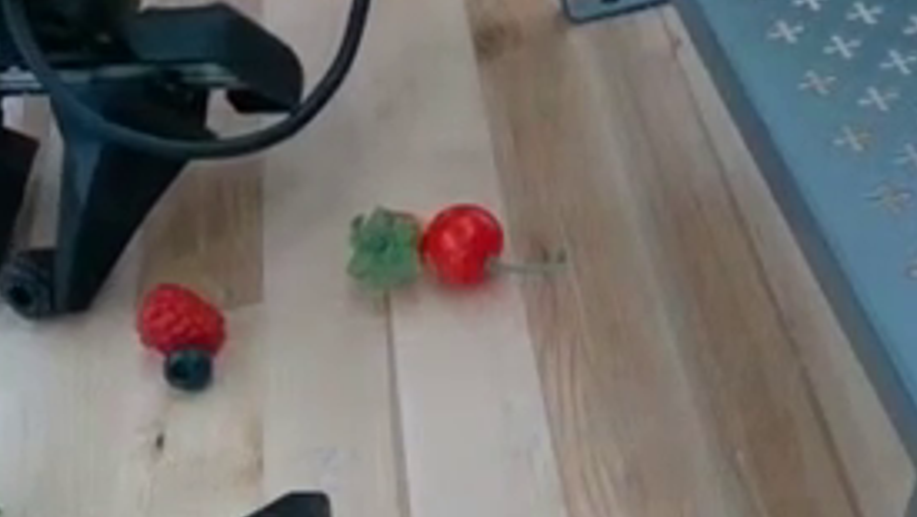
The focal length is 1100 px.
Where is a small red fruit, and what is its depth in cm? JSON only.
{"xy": [458, 251], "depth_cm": 34.6}
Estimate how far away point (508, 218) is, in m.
0.371
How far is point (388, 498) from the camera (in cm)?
31.0
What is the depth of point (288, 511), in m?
0.101
